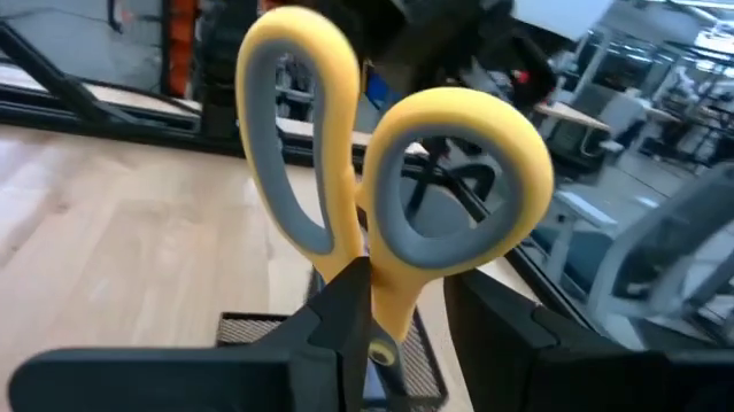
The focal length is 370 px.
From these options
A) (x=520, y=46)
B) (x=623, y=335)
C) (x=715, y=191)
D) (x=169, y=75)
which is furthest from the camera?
(x=169, y=75)

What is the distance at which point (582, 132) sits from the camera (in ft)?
8.966

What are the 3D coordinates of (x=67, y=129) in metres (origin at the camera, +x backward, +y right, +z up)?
(-0.432, -0.352, 0.090)

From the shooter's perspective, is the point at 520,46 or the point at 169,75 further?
the point at 169,75

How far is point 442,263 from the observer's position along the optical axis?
0.087 meters

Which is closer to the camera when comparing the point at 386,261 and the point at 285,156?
the point at 386,261

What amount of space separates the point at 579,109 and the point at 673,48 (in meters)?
2.461

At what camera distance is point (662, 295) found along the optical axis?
1.307 metres

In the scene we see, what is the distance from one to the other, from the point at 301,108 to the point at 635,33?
4.440 meters

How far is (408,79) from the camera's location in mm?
168

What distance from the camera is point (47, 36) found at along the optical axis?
290.3 centimetres

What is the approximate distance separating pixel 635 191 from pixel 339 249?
14.193ft

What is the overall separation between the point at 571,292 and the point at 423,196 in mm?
1182

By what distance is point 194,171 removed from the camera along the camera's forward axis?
0.443m

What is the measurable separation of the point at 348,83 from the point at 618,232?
1.515 meters

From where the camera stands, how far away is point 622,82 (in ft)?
14.570

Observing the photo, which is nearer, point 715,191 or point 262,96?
point 262,96

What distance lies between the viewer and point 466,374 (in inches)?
3.38

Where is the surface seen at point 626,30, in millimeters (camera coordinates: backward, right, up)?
(-4315, 3069, 2077)

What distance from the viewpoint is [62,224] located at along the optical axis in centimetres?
31.6

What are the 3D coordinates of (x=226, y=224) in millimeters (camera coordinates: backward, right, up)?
(-378, -143, -19)

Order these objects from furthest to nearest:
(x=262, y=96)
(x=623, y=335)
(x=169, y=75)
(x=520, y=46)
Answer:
1. (x=169, y=75)
2. (x=623, y=335)
3. (x=520, y=46)
4. (x=262, y=96)

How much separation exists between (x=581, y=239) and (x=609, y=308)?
0.303 meters
